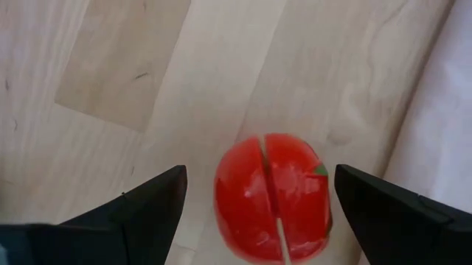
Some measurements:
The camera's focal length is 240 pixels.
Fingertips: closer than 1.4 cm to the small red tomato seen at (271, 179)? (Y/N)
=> N.
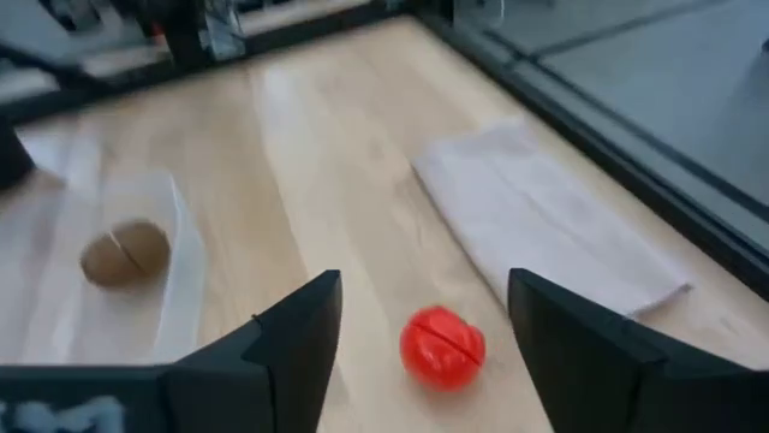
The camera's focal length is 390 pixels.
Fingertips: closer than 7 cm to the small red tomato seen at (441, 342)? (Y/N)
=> N.
